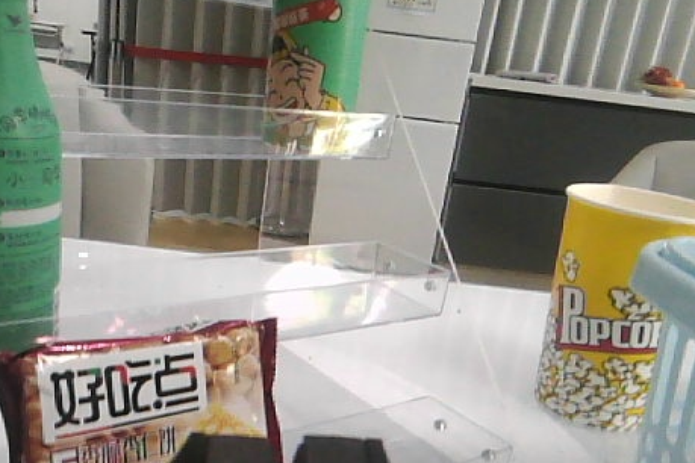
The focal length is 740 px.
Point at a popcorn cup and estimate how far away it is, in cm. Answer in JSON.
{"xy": [603, 330], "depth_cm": 56.9}
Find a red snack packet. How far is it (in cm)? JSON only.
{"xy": [97, 413], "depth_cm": 33.4}
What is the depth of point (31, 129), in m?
0.327
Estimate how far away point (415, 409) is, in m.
0.602
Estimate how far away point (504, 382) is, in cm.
67.5
